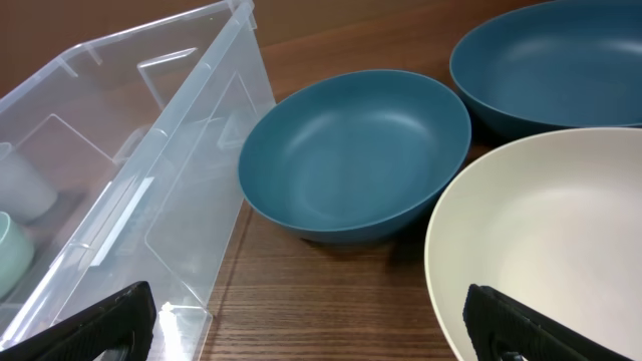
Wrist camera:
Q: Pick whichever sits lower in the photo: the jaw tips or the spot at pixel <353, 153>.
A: The jaw tips
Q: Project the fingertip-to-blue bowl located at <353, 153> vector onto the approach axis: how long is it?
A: 24.3cm
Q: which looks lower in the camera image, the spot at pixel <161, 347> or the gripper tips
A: The spot at pixel <161, 347>
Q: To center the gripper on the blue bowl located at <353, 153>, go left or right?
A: Right
